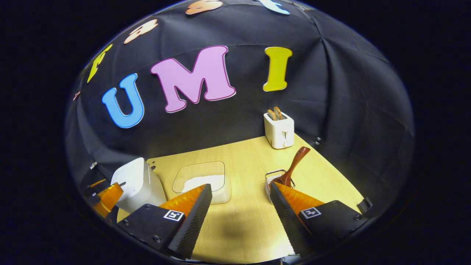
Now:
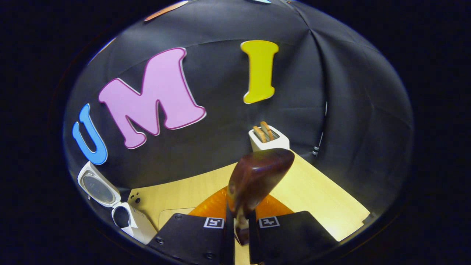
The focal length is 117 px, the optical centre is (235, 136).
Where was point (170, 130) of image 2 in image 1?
[207, 101]
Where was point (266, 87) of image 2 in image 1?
[281, 81]
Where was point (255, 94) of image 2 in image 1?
[272, 85]
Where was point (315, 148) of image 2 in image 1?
[318, 138]
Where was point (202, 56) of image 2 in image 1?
[238, 53]
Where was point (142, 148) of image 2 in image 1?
[178, 114]
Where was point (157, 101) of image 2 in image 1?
[203, 79]
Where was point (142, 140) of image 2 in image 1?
[182, 106]
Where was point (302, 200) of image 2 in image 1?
[299, 168]
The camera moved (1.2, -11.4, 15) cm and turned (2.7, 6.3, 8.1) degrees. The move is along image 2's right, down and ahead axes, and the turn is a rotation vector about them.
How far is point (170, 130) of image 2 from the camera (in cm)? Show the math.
Same point in image 1: (207, 101)
Lens distortion: too large to triangulate
Estimated depth: about 38.0 cm
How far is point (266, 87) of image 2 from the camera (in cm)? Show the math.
Same point in image 1: (281, 81)
Lens distortion: too large to triangulate
Estimated depth: about 42.9 cm
